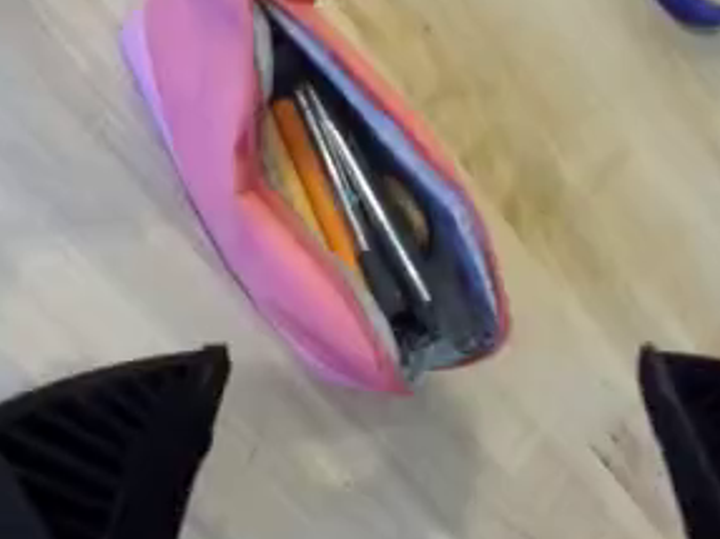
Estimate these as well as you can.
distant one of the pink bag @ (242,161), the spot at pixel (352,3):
the spot at pixel (352,3)
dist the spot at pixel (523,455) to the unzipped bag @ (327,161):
20 cm
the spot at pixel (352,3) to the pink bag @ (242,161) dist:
14 cm
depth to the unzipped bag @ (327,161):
43 cm
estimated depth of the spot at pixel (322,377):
46 cm
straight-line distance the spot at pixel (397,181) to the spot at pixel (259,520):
18 cm
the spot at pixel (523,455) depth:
50 cm
